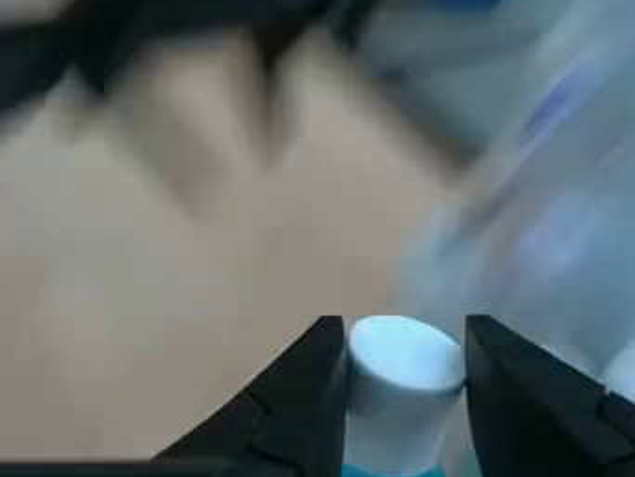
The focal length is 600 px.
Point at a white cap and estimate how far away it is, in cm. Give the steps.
Position in the image: (405, 357)
Edges: (403, 476), (408, 319)
Size in pixels = sqrt((408 - 403)^2 + (476 - 319)^2) = 157 px
True size ≈ 2.8 cm
Distance = focal length * true size / size in pixels = 600 * 2.8 / 157 = 10.7 cm
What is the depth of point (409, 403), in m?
0.097
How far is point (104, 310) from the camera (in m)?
0.299
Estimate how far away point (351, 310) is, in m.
0.330
